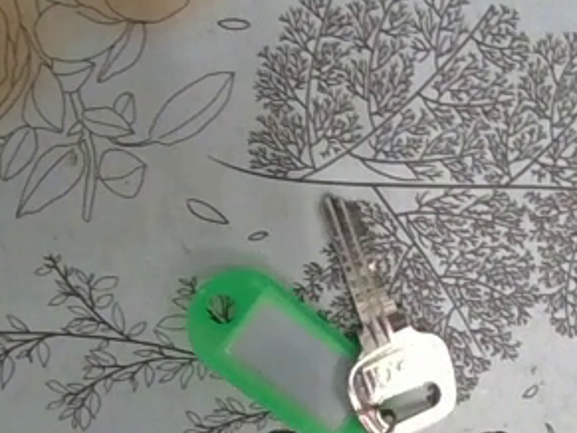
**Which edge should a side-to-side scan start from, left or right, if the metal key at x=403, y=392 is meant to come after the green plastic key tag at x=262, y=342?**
Left.

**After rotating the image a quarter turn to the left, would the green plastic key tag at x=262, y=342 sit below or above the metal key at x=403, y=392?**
Below.

